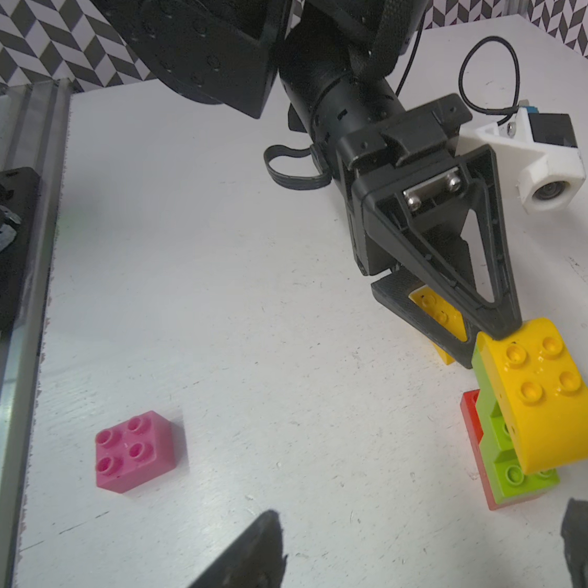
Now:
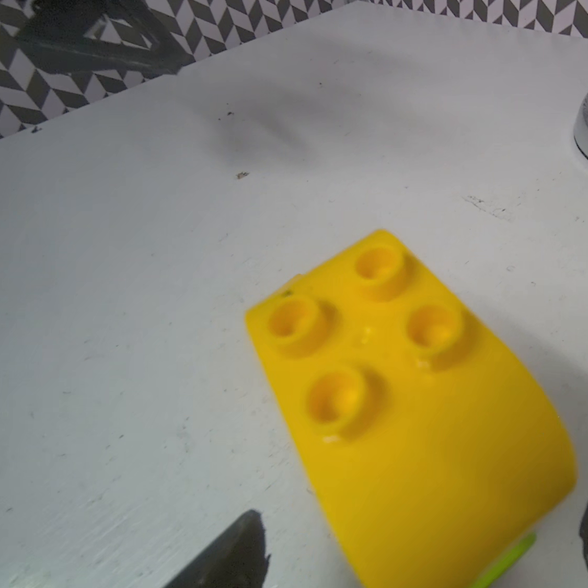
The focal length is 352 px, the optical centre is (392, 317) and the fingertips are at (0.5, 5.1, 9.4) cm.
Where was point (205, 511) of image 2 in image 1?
[368, 405]
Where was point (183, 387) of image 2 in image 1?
[356, 326]
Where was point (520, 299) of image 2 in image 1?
[584, 349]
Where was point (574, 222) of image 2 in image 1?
out of view
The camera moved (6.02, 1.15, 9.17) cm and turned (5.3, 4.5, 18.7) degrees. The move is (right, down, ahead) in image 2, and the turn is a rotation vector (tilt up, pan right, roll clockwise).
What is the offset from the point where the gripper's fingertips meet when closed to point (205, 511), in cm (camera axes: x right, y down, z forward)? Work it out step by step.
In image 1: (368, 405)
Lens distortion: small
With the camera's turn undone = (368, 405) rotated by (-5.3, -4.5, -18.7) degrees = (375, 448)
Shift in x = 375 − 205 = 170 px
Pixels from centre = 375 − 392 = -17 px
Depth = (focal length × move right − pixels from centre × move ahead) / shift = (352 × 6.02 − (-17) × 9.17) / 170 = (2119.04 − (-155.89)) / 170 = 2274.93 / 170 = 13.4 cm
Right of the camera ≈ -7.2 cm
Down from the camera ≈ 6.9 cm
Offset = (right, down, depth) − fingertips = (-7.2, 6.9, 13.4) − (0.5, 5.1, 9.4) = (-7.7, 1.8, 4.0) cm
Between the fingers? no
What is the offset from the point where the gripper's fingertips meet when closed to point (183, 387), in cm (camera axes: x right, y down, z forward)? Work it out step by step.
In image 1: (356, 326)
Lens distortion: small
With the camera's turn undone = (356, 326) rotated by (-5.3, -4.5, -18.7) degrees = (338, 374)
Shift in x = 338 − 183 = 155 px
Pixels from centre = 338 − 392 = -54 px
Depth = (focal length × move right − pixels from centre × move ahead) / shift = (352 × 6.02 − (-54) × 9.17) / 155 = (2119.04 − (-495.18)) / 155 = 2614.22 / 155 = 16.9 cm
Right of the camera ≈ -10.1 cm
Down from the camera ≈ 3.1 cm
Offset = (right, down, depth) − fingertips = (-10.1, 3.1, 16.9) − (0.5, 5.1, 9.4) = (-10.6, -2.0, 7.5) cm
Between the fingers? no
